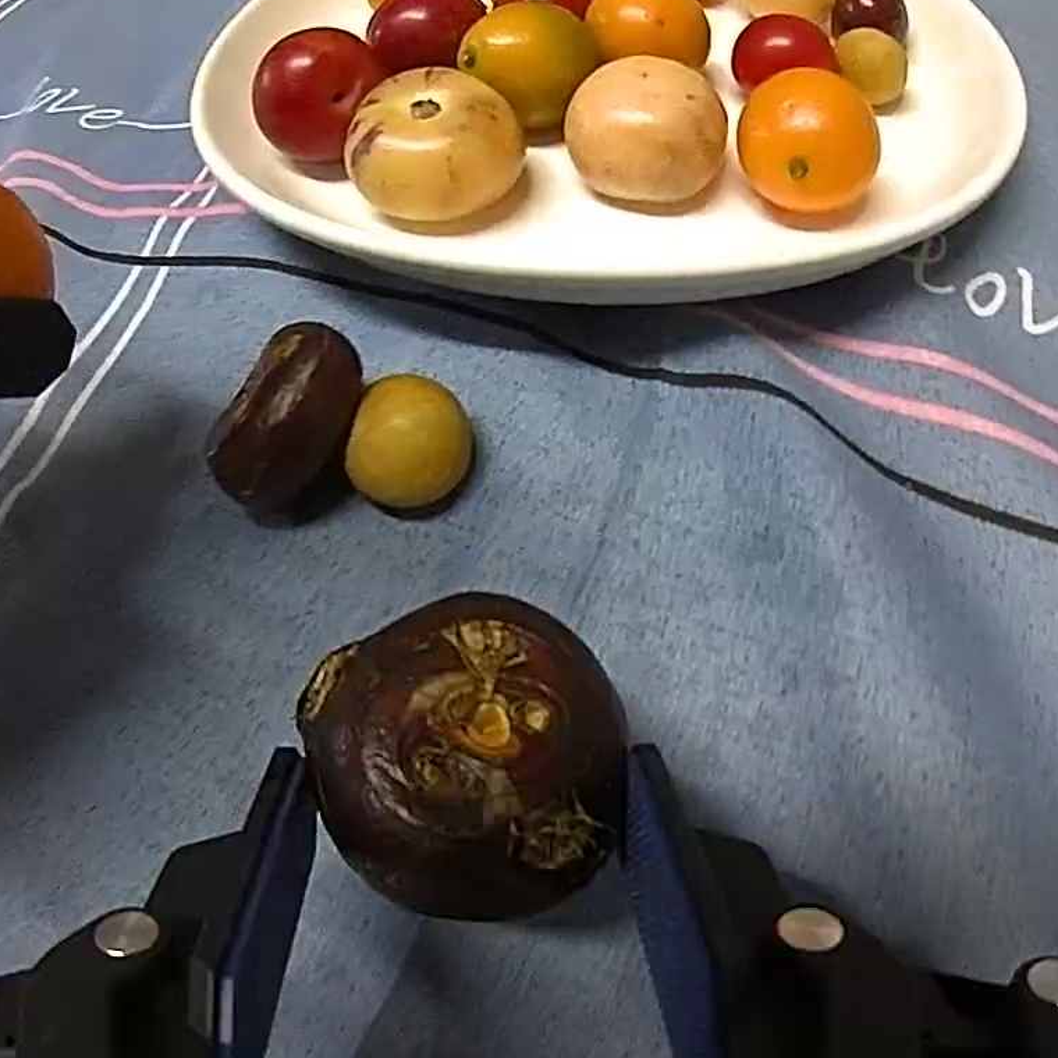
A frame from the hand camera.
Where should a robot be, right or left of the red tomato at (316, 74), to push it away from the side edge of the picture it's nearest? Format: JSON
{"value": "left"}
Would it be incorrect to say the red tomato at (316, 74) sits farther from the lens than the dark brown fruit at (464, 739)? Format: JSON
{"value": "no"}
